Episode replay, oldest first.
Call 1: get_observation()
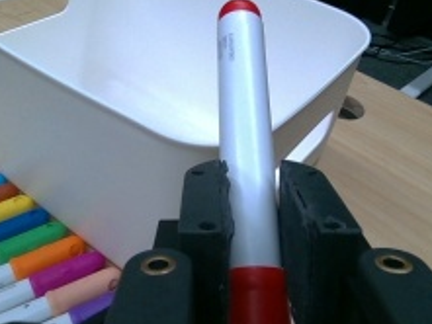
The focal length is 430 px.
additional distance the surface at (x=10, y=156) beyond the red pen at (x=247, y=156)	7.1 inches
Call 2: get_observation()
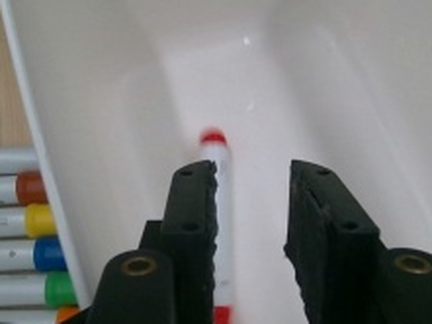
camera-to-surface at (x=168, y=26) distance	9.4 inches
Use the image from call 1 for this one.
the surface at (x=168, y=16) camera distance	14.6 inches
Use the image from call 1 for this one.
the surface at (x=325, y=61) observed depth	11.7 inches
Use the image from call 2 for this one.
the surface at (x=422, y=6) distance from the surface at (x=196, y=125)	5.2 inches
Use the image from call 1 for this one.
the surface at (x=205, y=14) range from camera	13.6 inches
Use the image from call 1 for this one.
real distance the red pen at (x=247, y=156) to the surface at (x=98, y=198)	5.8 inches
